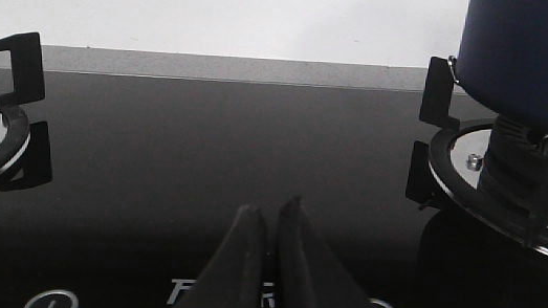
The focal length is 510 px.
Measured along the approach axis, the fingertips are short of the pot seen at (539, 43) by 140 millimetres.
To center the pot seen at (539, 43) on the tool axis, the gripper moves 128 millimetres right and 9 millimetres up.
